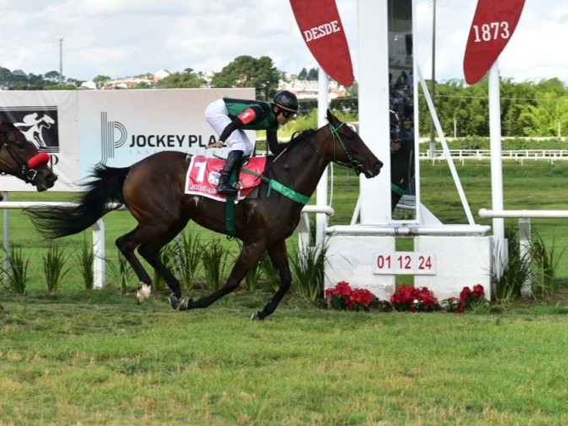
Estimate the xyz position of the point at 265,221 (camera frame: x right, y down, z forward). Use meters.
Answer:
(-0.16, 0.08, 19.23)

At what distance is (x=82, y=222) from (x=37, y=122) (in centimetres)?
381

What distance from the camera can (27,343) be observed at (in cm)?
1647

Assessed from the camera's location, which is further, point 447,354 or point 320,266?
point 320,266

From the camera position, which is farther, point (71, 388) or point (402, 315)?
point (402, 315)

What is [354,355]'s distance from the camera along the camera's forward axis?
1557 centimetres

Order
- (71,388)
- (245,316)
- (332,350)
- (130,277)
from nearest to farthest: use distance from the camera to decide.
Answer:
(71,388)
(332,350)
(245,316)
(130,277)

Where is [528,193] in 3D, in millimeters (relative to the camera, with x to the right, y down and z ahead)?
(7373, -577, 67485)

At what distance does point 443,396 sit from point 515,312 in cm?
691

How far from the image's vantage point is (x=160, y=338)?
16941mm

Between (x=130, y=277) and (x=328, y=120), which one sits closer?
(x=328, y=120)

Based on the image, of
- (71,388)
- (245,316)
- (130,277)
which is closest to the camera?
(71,388)

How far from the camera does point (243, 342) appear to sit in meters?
16.5

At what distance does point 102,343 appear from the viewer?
16.4 meters

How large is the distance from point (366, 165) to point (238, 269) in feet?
4.95

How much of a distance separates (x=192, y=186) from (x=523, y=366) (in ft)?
19.3

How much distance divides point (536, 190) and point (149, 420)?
194 feet

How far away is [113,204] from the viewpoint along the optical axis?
22178mm

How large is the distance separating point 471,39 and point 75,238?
18834 mm

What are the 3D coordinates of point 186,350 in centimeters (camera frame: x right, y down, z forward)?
(-69, 97, 1576)

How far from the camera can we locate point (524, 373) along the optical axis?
1427 centimetres

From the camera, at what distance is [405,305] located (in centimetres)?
2055

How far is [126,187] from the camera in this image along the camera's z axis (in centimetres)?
2055
